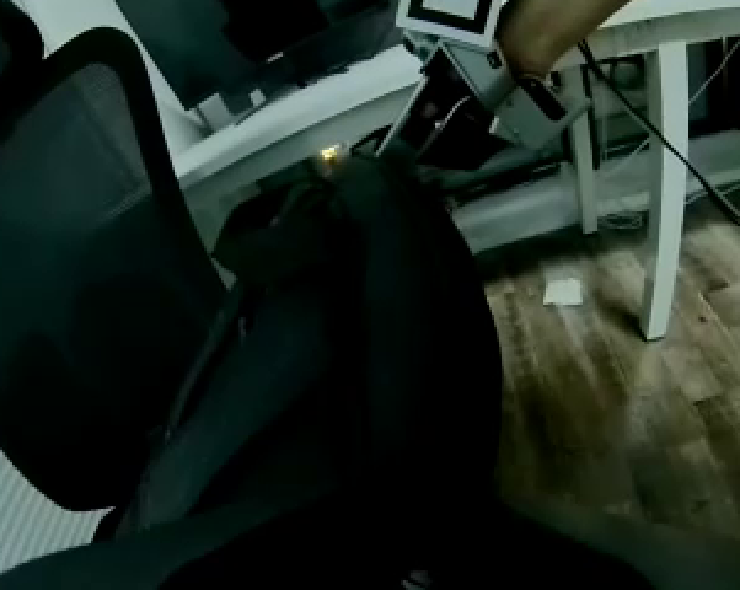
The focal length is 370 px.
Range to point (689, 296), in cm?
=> The camera is 88.0 cm from point (689, 296).
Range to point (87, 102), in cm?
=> The camera is 37.2 cm from point (87, 102).
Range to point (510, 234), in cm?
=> The camera is 144.9 cm from point (510, 234).
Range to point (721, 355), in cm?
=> The camera is 71.6 cm from point (721, 355).
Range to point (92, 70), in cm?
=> The camera is 36.2 cm from point (92, 70).
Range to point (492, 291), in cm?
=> The camera is 128.7 cm from point (492, 291).
